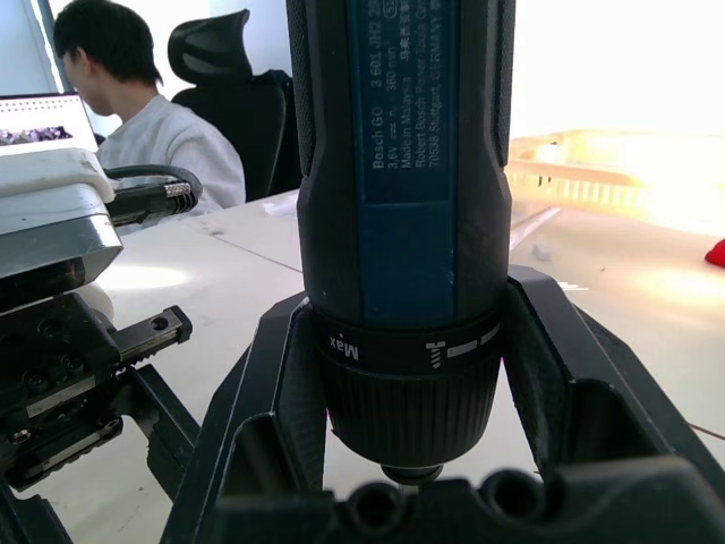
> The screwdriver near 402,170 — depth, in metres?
0.064 m
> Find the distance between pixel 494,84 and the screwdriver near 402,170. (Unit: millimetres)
18 mm
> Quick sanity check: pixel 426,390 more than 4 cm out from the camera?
yes
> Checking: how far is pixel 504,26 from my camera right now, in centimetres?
6.3 cm
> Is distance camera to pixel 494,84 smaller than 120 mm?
yes
